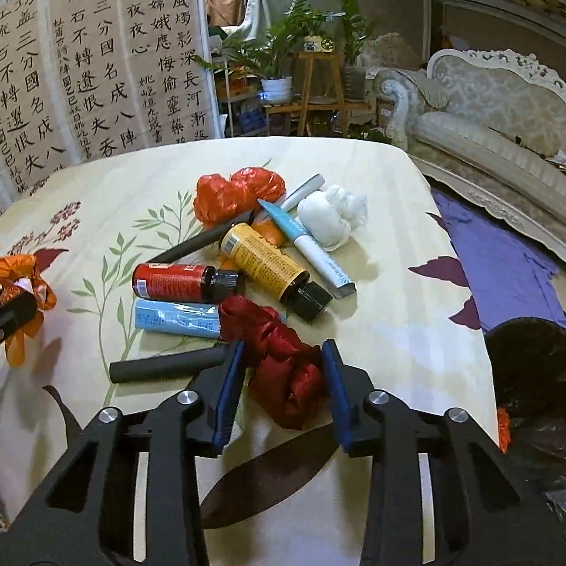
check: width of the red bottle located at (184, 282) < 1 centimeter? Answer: No
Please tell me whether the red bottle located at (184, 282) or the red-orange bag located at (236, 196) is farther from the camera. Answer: The red-orange bag
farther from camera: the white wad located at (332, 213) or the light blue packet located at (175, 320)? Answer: The white wad
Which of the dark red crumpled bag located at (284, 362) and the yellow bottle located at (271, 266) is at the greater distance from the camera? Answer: The yellow bottle
